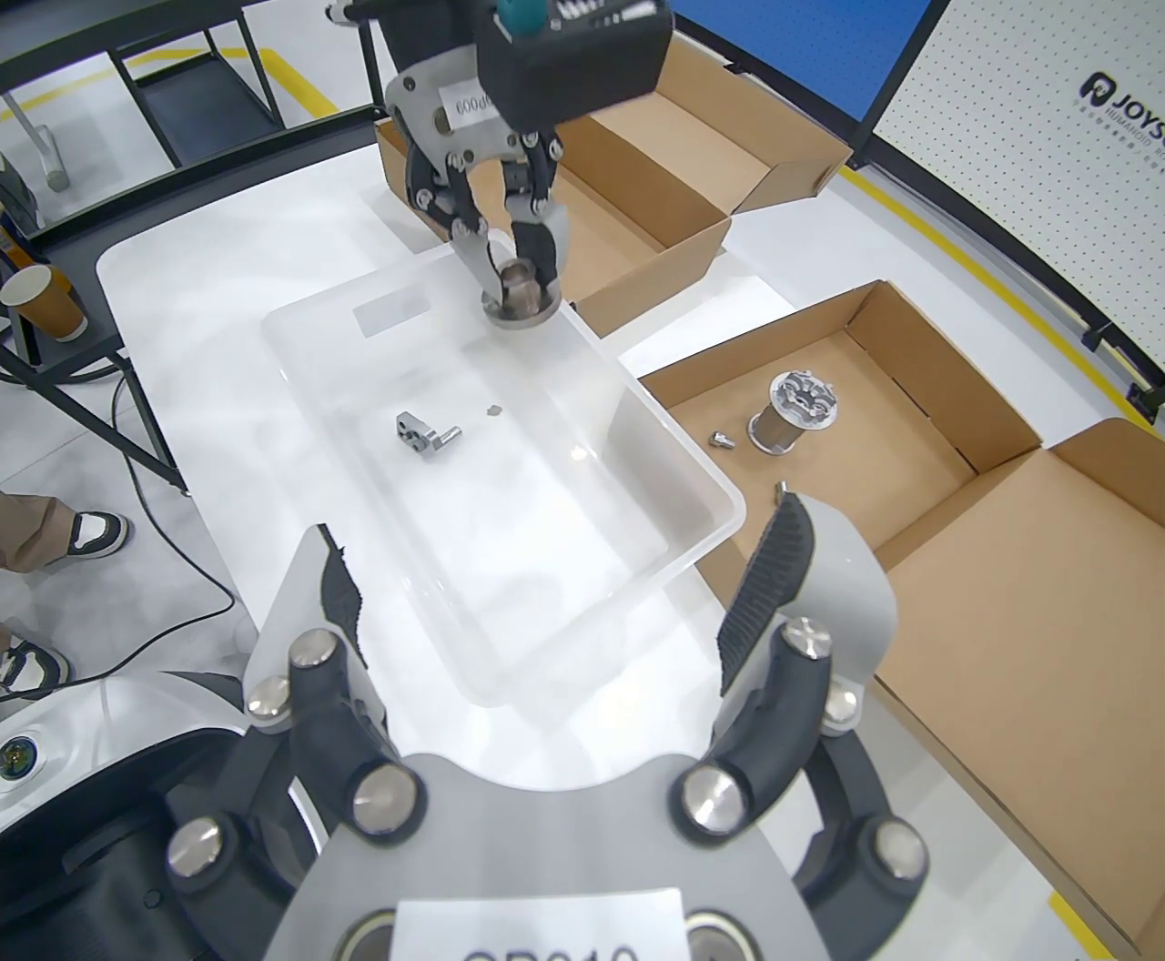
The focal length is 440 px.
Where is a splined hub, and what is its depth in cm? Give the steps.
Position in the image: (792, 414)
Edge pixels: (771, 454), (817, 377)
Size in pixels = √((817 - 771)² + (454 - 377)²) = 90 px
Real size ≈ 7.5 cm
Depth = focal length · real size / size in pixels = 440 · 7.5 / 90 = 36.7 cm
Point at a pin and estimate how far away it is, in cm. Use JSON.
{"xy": [450, 437], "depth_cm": 36.6}
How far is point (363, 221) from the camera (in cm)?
46.7
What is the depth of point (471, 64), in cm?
19.5
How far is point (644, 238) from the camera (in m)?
0.497
